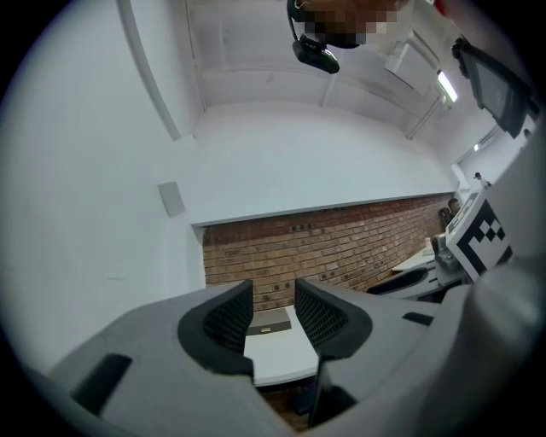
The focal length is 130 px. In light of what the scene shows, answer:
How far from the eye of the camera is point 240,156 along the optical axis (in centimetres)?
103.3

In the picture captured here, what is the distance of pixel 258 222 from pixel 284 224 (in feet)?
0.69

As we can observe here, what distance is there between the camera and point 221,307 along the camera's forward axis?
0.220 feet

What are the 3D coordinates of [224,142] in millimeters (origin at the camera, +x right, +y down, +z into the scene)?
(-454, -717, 1082)

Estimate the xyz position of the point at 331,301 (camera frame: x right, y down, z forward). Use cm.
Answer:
(3.6, 5.2, 6.7)

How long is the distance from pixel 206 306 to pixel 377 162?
1869mm

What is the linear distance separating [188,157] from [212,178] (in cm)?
28.0

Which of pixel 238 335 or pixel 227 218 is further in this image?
pixel 227 218

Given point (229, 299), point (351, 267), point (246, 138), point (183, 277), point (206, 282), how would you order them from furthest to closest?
point (246, 138)
point (351, 267)
point (206, 282)
point (183, 277)
point (229, 299)

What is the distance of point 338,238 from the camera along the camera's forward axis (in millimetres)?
1010

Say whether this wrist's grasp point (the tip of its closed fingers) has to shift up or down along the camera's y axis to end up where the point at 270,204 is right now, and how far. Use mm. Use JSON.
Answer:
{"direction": "up", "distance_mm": 151}

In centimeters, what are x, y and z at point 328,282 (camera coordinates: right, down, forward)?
(43.2, 49.9, 87.9)

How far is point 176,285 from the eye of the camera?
61.2 centimetres

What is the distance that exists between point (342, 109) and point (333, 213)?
77.70 inches

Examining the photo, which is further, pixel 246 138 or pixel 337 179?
pixel 246 138

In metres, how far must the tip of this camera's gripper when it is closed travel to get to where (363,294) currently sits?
0.07

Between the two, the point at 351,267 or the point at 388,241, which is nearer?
the point at 351,267

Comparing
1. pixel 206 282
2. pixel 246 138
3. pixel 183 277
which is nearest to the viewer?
pixel 183 277

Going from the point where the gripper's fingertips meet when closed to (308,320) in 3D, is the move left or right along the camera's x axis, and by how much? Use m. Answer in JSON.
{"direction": "right", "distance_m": 0.021}

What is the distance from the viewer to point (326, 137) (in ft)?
4.07

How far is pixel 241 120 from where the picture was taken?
123.3 cm

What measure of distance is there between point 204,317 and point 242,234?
942mm

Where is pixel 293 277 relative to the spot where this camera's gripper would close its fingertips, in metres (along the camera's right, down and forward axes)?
(0.142, 0.384, 0.773)

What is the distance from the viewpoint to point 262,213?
0.88 meters

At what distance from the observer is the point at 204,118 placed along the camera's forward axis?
123.9cm

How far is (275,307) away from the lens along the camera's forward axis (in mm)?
799

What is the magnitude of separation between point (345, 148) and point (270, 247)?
1316 millimetres
